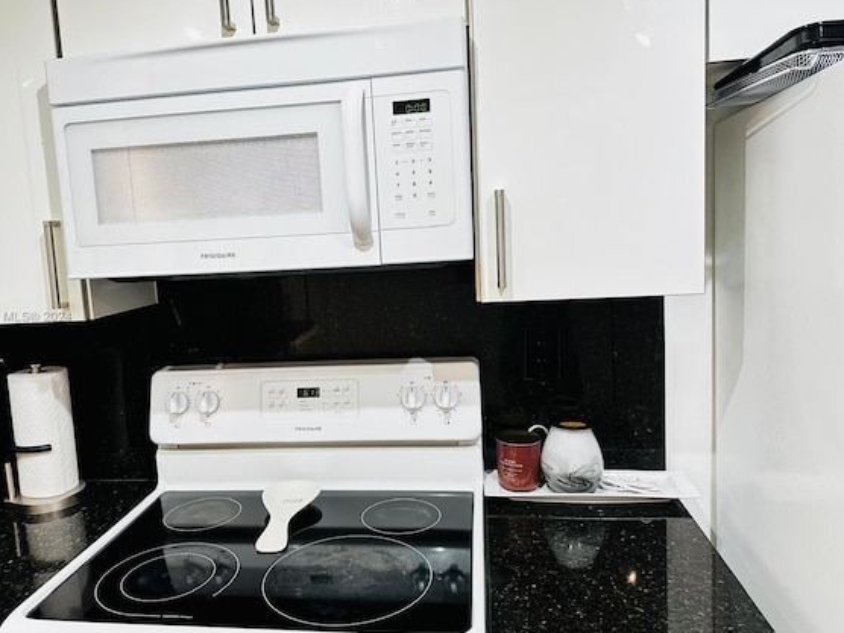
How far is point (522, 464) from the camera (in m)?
1.462
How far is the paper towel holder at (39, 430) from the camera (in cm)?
158.8
